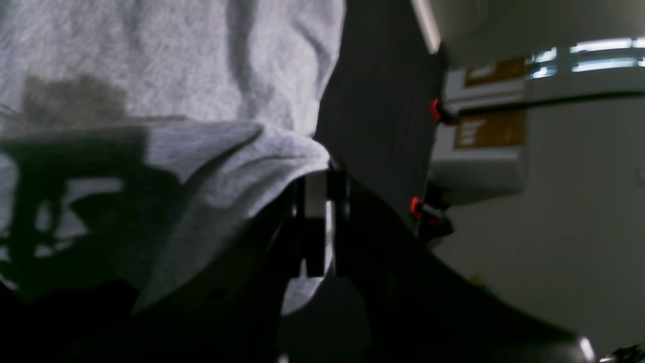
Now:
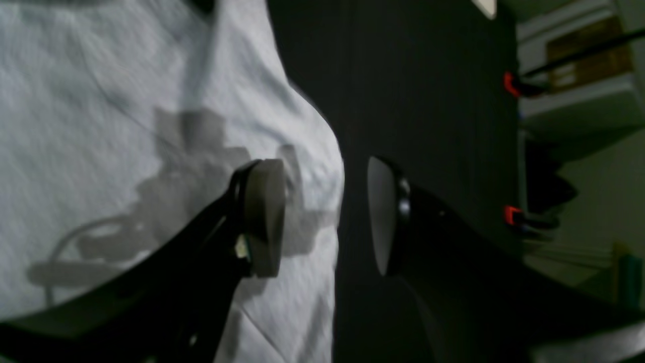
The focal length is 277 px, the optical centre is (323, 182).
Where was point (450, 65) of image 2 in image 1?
[400, 66]
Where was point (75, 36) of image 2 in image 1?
out of view
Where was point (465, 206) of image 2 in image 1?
[384, 182]
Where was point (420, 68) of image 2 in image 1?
[379, 53]
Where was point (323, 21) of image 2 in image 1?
out of view
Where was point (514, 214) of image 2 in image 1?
[416, 204]
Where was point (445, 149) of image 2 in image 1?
[381, 128]
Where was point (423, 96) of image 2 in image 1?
[376, 77]
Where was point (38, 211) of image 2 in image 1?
out of view
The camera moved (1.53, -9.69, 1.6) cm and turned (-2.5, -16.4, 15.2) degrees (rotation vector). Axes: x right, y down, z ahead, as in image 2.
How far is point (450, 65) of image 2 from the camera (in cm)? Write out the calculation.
In image 1: (400, 66)
Lens distortion: small
Without the rotation = (400, 66) rotated by (2.5, 16.4, -15.2) degrees = (455, 7)
Disparity in y = 7 - 65 = -58 px
Pixels from centre = 7 - 182 = -175 px
Depth = (focal length * move down - pixels from centre * move ahead) / disparity = (277 * (-9.69) - (-175) * 1.6) / (-58) = (-2684.13 - (-280)) / (-58) = -2404.13 / (-58) = 41.5 cm
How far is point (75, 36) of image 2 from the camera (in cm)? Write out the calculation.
In image 1: out of view, so can't triangulate
Depth by eye: about 16.4 cm
